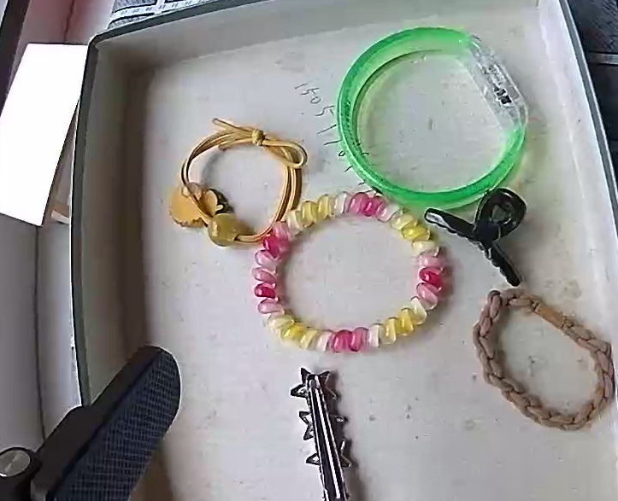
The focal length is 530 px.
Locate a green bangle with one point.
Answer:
(434, 121)

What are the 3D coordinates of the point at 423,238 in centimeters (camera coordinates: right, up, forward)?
(4.5, 0.4, 20.3)

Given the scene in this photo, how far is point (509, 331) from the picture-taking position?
19.5 cm

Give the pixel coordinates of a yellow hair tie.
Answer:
[242,172]

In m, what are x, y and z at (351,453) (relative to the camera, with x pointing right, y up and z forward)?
(0.015, -0.083, 0.203)

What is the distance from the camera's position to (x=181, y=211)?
0.739 ft

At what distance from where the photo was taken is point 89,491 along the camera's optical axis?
0.250ft

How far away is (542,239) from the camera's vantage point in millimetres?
196

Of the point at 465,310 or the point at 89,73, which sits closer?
the point at 465,310

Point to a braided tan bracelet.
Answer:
(543,358)

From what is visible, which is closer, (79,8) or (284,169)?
(284,169)

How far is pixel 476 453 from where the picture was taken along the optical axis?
0.19 metres

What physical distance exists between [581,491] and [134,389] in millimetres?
181

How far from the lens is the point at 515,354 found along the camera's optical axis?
7.60 inches

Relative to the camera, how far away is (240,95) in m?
0.23

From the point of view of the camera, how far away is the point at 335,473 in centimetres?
20.0

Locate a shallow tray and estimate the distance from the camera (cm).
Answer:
(559, 115), 20.1 cm

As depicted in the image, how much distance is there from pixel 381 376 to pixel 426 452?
0.04 meters

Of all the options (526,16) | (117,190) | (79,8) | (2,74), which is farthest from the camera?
(79,8)

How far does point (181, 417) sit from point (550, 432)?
155 millimetres

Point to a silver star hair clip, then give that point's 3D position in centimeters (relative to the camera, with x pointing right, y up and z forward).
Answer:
(327, 441), at (0.6, -7.7, 20.2)
